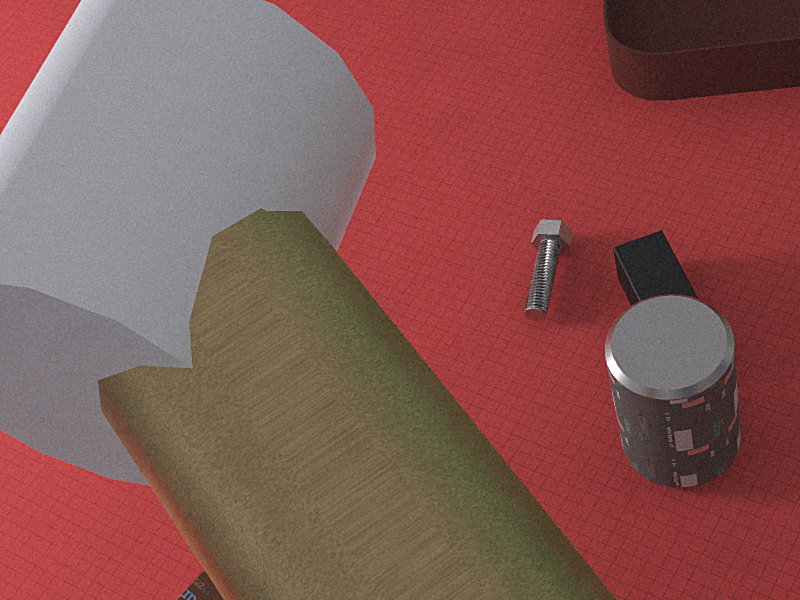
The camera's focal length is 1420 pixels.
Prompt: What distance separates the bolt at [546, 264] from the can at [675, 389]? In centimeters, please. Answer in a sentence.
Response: They're about 21.1 cm apart.

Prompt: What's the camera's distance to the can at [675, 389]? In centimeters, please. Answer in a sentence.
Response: That's 79.7 cm.

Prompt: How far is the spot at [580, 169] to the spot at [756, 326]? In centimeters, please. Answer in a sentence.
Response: My estimate is 19.3 cm.

